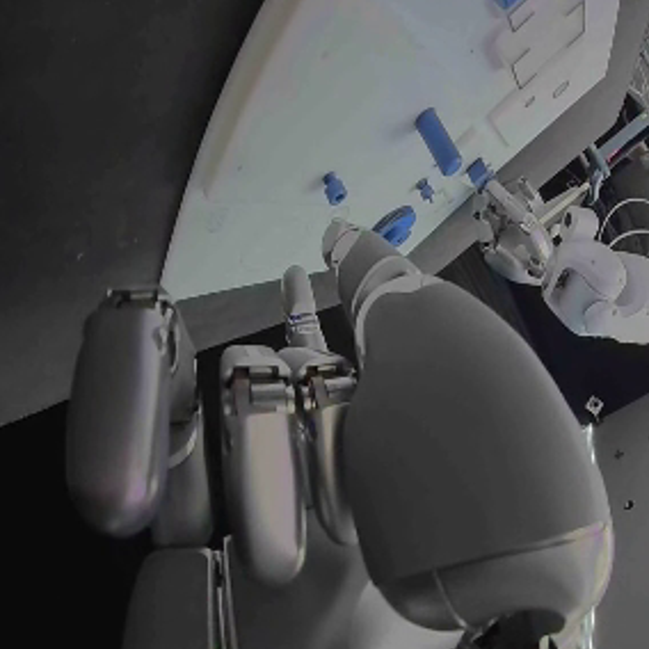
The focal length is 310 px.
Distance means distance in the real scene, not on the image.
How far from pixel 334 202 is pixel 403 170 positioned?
0.100 metres

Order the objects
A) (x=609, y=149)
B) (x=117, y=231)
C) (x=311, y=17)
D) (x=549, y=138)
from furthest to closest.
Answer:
(x=609, y=149)
(x=549, y=138)
(x=117, y=231)
(x=311, y=17)

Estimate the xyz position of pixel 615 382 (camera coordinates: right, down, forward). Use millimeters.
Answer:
(2400, 420, 1791)

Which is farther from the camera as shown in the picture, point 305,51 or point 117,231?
point 117,231

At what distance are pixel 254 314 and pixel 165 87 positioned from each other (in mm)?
273

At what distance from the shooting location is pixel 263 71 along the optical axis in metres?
0.107

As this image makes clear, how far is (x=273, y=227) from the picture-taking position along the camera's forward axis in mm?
231

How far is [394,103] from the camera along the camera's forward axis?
158mm

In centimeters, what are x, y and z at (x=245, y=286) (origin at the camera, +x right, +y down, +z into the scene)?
(-8.0, -3.0, 30.9)

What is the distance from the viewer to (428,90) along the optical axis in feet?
0.527

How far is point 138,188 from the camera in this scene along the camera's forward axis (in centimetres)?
14.6

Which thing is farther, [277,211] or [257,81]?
[277,211]

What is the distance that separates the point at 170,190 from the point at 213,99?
5.2cm

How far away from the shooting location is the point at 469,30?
13.7cm

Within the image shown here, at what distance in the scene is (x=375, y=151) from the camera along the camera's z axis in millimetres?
190

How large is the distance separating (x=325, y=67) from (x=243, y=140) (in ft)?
0.149

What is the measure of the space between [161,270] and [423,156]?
22.9 cm

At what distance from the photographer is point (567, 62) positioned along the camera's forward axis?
18.1 cm

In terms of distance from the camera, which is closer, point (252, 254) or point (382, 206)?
point (252, 254)

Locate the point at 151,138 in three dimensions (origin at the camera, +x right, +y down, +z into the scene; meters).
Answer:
(-0.086, -0.070, 0.128)

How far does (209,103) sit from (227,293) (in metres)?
0.182

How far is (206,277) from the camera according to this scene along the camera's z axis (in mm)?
243

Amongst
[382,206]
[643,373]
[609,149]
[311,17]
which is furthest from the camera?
[643,373]
